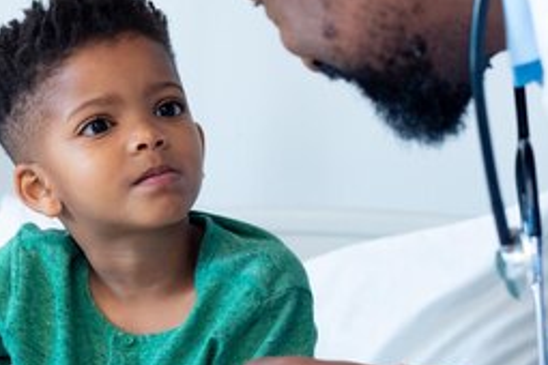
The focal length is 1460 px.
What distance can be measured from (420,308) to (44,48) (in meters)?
0.58

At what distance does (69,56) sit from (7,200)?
700mm

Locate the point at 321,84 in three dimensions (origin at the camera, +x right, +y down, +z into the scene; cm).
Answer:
(7, -15, 232)

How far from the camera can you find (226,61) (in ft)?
7.75

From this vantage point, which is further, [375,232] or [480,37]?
[375,232]

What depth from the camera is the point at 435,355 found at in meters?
1.76

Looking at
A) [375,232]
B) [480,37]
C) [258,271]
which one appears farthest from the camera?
[375,232]

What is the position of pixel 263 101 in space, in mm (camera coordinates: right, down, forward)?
(-18, -129, 2346)

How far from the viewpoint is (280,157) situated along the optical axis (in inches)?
91.9

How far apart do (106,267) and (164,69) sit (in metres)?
0.21

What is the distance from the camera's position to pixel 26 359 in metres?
1.39

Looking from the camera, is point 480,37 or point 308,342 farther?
point 308,342

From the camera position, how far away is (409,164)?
88.9 inches

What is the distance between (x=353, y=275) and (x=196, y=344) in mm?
497

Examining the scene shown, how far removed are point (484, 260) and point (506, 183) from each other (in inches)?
20.0

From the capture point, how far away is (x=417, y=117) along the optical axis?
1.10 metres

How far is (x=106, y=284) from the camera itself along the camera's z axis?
1.47 metres

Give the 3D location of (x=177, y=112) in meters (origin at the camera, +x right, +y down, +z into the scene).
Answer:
(-0.10, -0.07, 1.46)

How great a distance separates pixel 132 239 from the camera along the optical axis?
4.70 ft

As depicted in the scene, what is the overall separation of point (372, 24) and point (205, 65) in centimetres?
136

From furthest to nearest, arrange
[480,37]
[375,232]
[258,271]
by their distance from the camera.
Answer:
[375,232] → [258,271] → [480,37]

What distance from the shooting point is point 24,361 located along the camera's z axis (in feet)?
4.57
